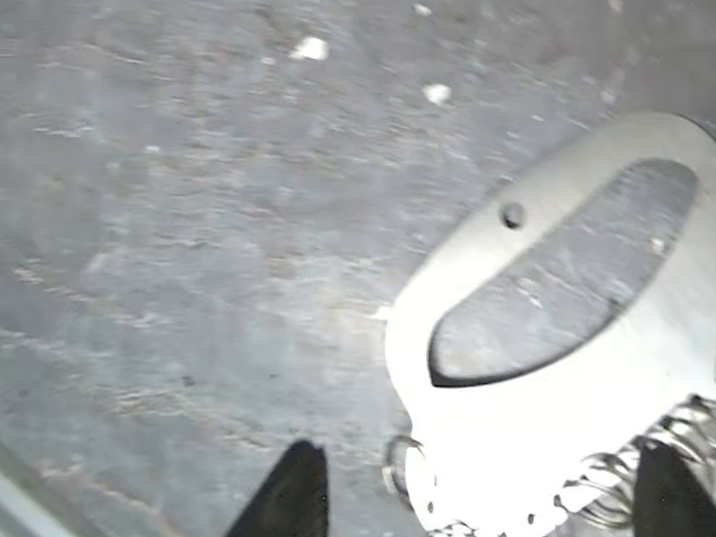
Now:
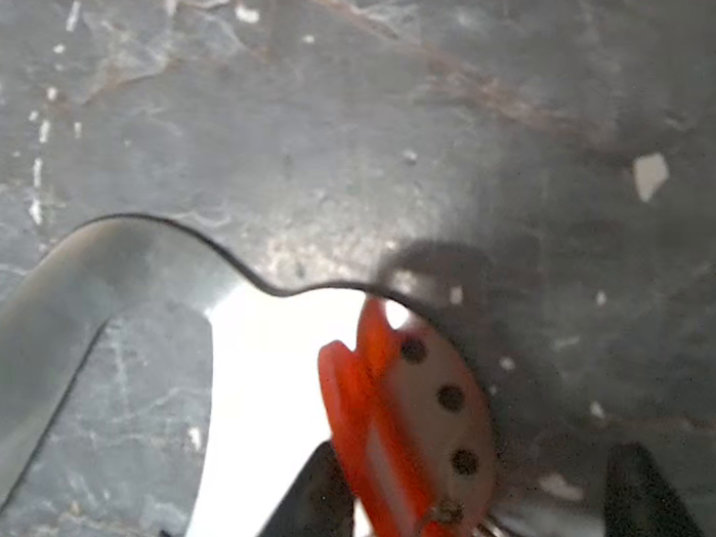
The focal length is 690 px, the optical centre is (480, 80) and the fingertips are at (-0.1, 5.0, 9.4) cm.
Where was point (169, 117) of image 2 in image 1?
[711, 67]
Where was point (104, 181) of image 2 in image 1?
[659, 90]
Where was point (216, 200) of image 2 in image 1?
out of view
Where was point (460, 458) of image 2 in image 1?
out of view
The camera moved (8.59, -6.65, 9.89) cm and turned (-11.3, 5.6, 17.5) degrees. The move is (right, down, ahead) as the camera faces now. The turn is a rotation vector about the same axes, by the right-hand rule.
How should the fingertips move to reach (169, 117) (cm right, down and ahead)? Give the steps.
In image 1: (711, 67)
Lens distortion: small
With the camera's turn undone = (711, 67) rotated by (11.3, -5.6, -17.5) degrees = (610, -127)
Disparity in x = 610 − 169 = 441 px
Pixels from centre = 610 − 480 = 130 px
Depth = (focal length × move right − pixels from centre × move ahead) ÷ disparity = (690 × 8.59 − 130 × 9.89) ÷ 441 = (5927.1 − 1285.7) ÷ 441 = 4641.4 ÷ 441 = 10.5 cm
Right of the camera = (x − centre x) × depth ÷ focal length = (169 − 480) × 10.5 ÷ 690 = -4.7 cm
Down from the camera = (y − centre y) × depth ÷ focal length = (117 − 80) × 10.5 ÷ 690 = 0.6 cm
Offset = (right, down, depth) − fingertips = (-4.7, 0.6, 10.5) − (-0.1, 5.0, 9.4) = (-4.6, -4.4, 1.1) cm
Between the fingers? no
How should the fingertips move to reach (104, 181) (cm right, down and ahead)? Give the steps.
In image 1: (659, 90)
Lens distortion: small
With the camera's turn undone = (659, 90) rotated by (11.3, -5.6, -17.5) degrees = (567, -89)
Disparity in x = 567 − 104 = 463 px
Pixels from centre = 567 − 480 = 87 px
Depth = (focal length × move right − pixels from centre × move ahead) ÷ disparity = (690 × 8.59 − 87 × 9.89) ÷ 463 = (5927.1 − 860.43) ÷ 463 = 5066.67 ÷ 463 = 10.9 cm
Right of the camera = (x − centre x) × depth ÷ focal length = (104 − 480) × 10.9 ÷ 690 = -5.9 cm
Down from the camera = (y − centre y) × depth ÷ focal length = (181 − 80) × 10.9 ÷ 690 = 1.6 cm
Offset = (right, down, depth) − fingertips = (-5.9, 1.6, 10.9) − (-0.1, 5.0, 9.4) = (-5.8, -3.4, 1.5) cm
Between the fingers? no
